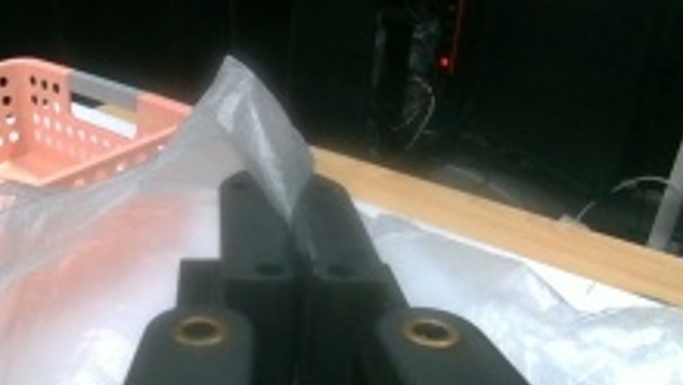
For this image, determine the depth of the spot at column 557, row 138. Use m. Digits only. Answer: 1.87
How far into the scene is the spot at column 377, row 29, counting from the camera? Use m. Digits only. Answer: 1.74
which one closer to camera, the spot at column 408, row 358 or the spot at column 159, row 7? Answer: spot at column 408, row 358
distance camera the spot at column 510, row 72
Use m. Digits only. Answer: 1.94
